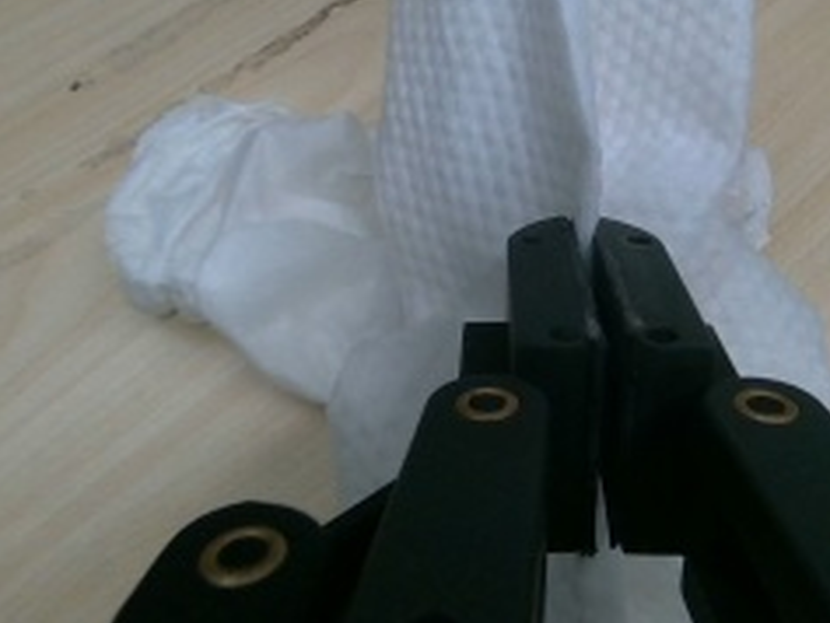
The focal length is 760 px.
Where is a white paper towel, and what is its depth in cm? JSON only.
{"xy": [569, 40], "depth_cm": 11.5}
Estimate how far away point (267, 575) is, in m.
0.054
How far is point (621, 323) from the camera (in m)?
0.083
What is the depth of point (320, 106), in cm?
19.1
